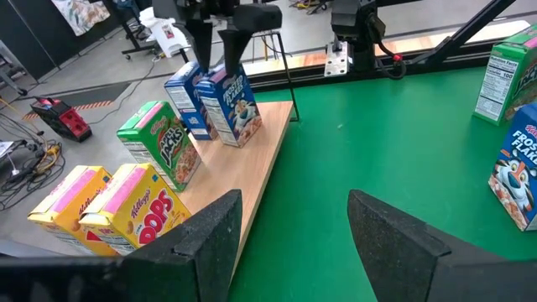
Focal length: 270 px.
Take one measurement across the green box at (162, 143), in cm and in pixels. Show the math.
Real span ≈ 12.6 cm
Endpoints: (137, 112), (190, 178)
Apparent span = √((190 − 137)² + (178 − 112)²) = 85 px
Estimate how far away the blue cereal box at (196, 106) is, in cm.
44.9
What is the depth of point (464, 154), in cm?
39.1
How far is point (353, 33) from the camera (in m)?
0.53
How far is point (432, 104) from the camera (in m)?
0.49
